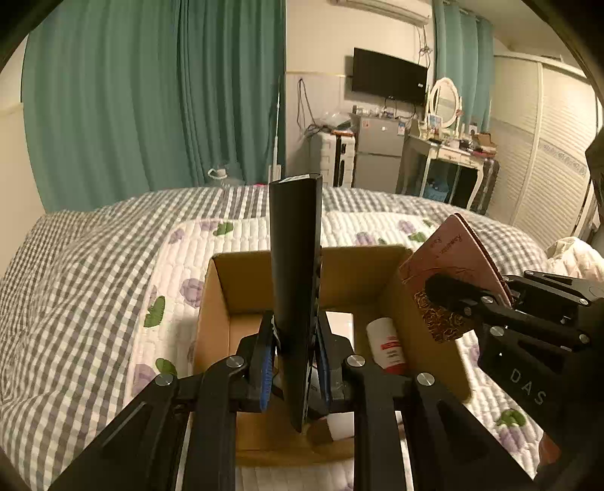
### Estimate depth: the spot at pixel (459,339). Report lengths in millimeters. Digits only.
254

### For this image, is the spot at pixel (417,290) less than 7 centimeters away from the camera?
no

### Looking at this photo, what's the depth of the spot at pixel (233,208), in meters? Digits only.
0.463

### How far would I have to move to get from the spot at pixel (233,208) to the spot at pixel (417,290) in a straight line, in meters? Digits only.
0.393

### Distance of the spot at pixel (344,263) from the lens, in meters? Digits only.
0.256

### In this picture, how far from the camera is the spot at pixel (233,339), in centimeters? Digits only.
27.3

